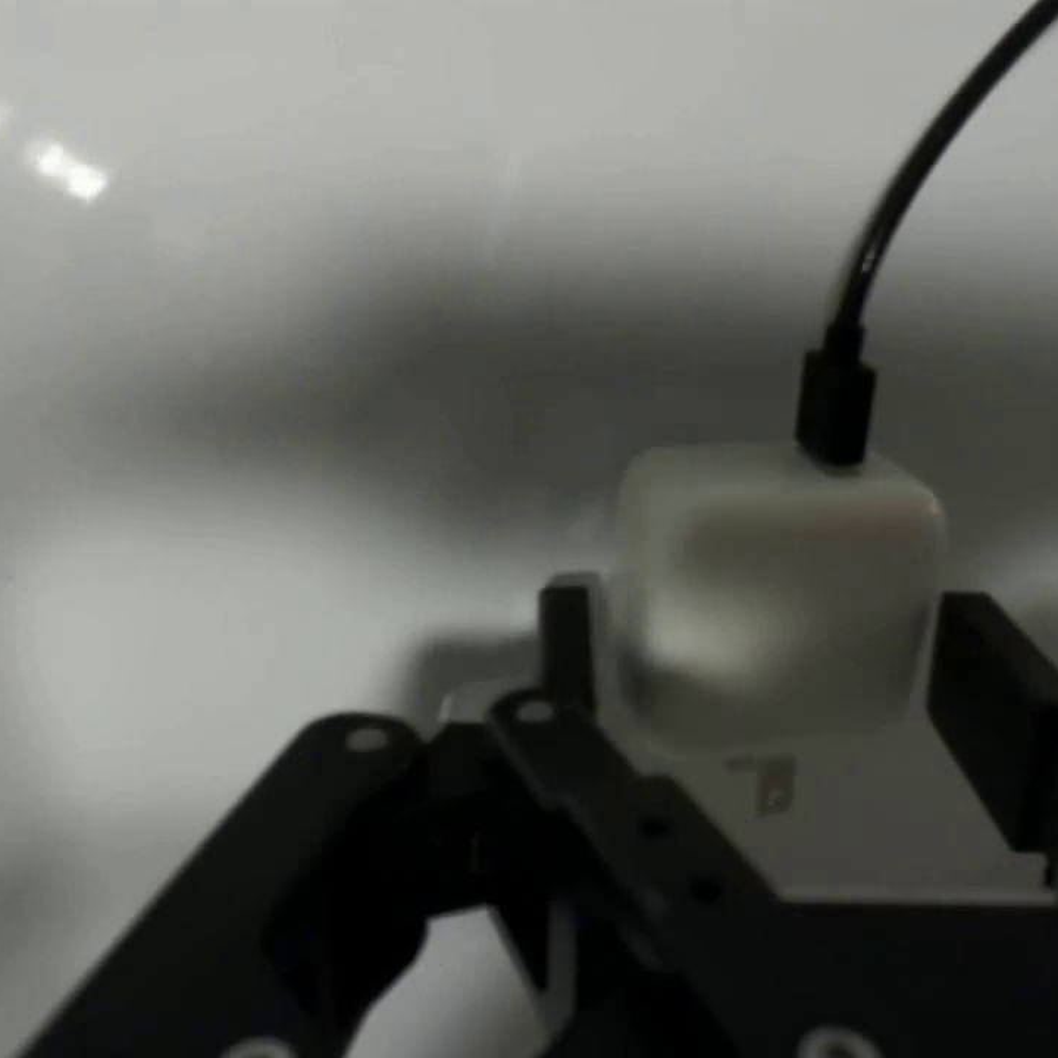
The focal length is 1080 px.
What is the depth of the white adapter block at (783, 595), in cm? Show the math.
Physical size: about 5.0 cm
Edge pixels: (601, 595), (938, 595)
Size in pixels = 938 - 601 = 337 px
Distance = focal length * physical size / size in pixels = 1080 * 5.0 / 337 = 16.0 cm
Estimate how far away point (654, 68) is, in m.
0.153
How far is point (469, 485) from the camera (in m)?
0.168
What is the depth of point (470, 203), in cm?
15.1
